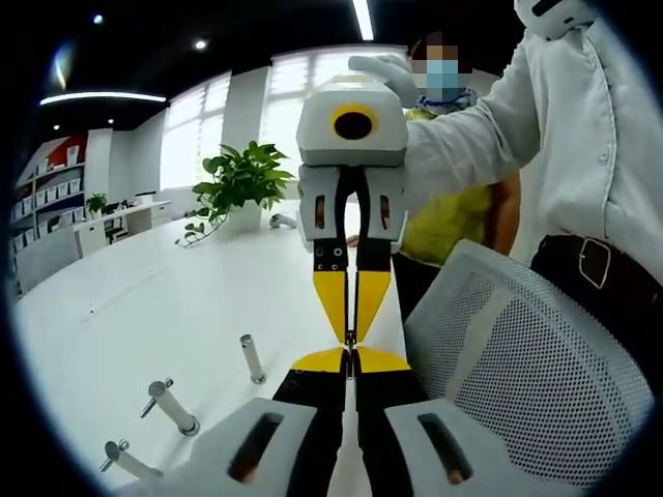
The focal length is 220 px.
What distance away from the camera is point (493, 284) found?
0.204 m

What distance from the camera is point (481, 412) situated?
13.5 centimetres

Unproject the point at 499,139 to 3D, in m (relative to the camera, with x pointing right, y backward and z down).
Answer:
(0.219, -0.226, -0.162)

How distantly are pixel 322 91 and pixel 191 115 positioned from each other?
3983 mm

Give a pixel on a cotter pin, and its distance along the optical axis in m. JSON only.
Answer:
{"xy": [350, 339], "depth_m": 0.130}

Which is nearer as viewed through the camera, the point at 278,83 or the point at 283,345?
the point at 283,345

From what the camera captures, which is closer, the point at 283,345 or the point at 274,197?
the point at 283,345

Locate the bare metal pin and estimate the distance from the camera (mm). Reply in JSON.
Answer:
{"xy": [253, 358], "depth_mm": 186}

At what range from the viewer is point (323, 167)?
0.155m

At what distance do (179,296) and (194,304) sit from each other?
2.16 inches

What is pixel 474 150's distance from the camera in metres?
0.229

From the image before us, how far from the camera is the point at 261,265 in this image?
0.506 m

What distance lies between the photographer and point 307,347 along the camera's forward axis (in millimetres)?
263

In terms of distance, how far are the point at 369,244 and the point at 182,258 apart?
602 mm

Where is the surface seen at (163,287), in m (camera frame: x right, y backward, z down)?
(-0.396, -0.343, 0.075)

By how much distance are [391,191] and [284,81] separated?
2913 mm

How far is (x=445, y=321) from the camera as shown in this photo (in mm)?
252

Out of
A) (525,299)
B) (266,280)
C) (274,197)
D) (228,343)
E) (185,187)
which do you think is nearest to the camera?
(525,299)

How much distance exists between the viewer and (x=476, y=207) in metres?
0.519
